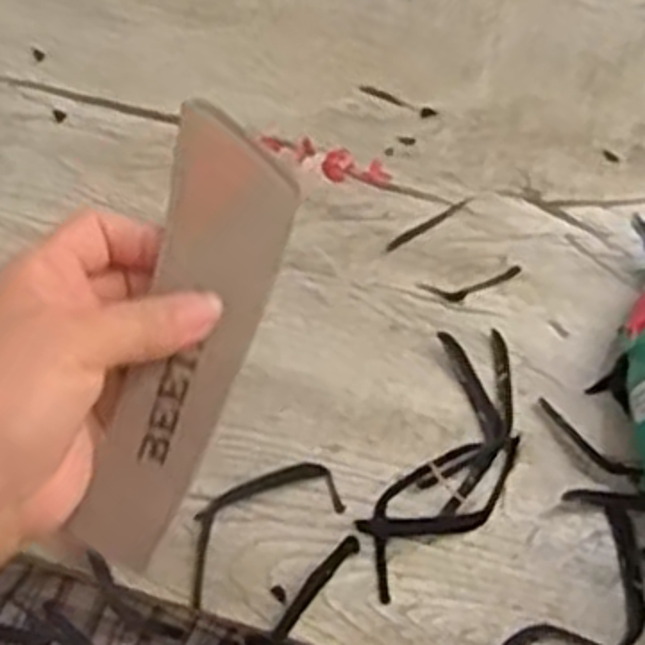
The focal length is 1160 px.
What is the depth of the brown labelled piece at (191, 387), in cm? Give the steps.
Endpoints: (241, 127), (118, 566)
Physical span ~ 16.1 cm
Span in the image = sqrt((241 - 118)**2 + (566 - 127)**2) = 456 px
Depth = focal length * physical span / span in the image = 1160 * 16.1 / 456 = 41.0 cm
